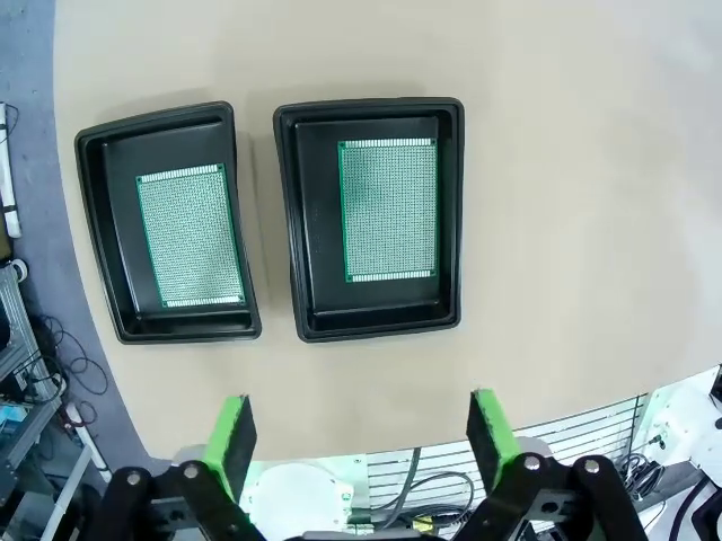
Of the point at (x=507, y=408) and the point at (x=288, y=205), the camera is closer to the point at (x=288, y=205).
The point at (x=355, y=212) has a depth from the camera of 13.0 inches.
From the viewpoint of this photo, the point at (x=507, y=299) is 14.8 inches away.
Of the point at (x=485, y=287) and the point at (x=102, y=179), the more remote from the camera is the point at (x=485, y=287).
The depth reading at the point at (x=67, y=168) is 11.3 inches.
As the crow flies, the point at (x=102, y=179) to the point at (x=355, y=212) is 8.6 inches.
